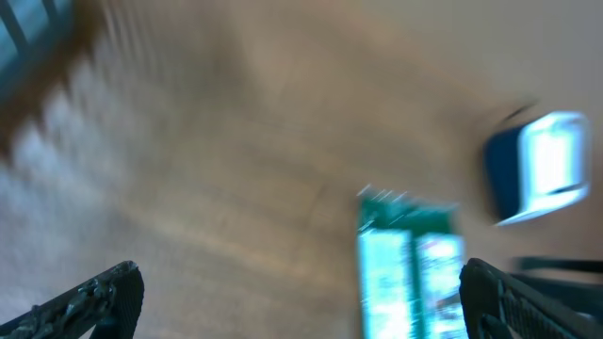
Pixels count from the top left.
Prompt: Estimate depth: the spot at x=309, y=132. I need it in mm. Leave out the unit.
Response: 352

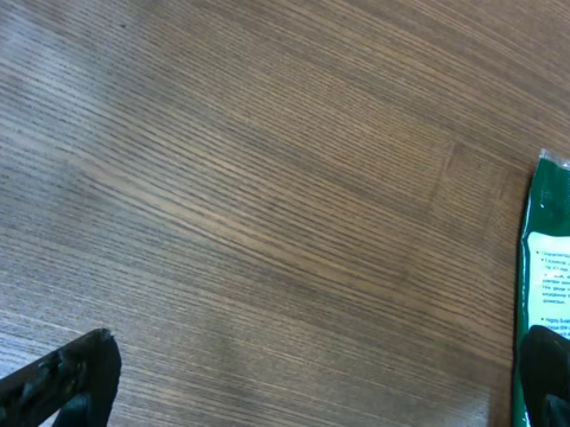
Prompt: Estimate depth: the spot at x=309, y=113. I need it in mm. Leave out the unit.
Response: 193

